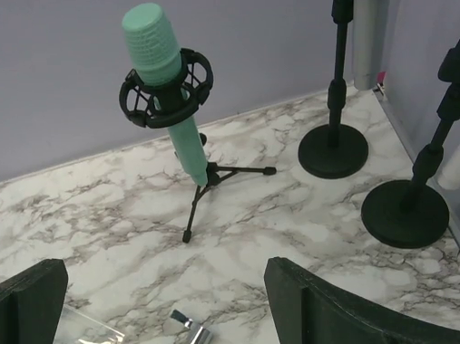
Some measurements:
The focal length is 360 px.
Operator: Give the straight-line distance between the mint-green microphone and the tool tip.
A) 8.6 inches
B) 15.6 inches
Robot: A) 8.6 inches
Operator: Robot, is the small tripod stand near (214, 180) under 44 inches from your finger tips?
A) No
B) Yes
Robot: B) Yes
